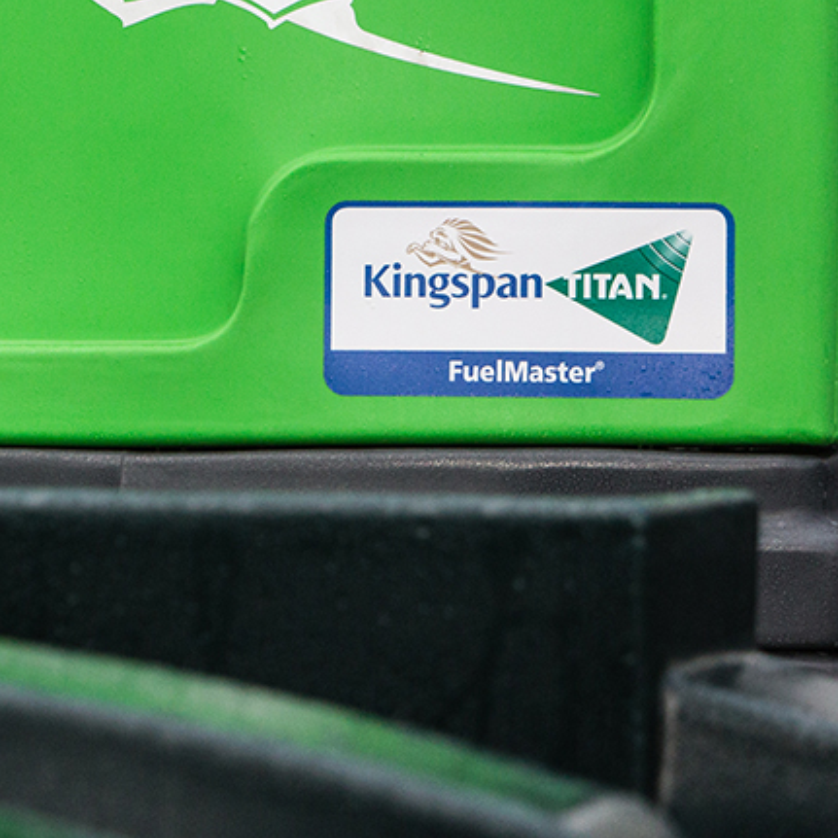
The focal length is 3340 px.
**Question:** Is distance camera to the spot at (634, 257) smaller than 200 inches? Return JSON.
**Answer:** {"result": true}

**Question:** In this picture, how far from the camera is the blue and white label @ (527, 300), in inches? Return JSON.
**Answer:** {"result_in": 72.6}

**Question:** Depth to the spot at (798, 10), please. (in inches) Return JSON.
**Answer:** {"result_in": 72.6}

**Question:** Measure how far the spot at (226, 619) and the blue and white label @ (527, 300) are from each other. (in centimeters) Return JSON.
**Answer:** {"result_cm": 46.8}

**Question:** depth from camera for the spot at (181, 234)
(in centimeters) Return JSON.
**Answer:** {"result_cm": 187.8}

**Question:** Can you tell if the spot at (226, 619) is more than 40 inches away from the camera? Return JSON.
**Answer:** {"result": true}

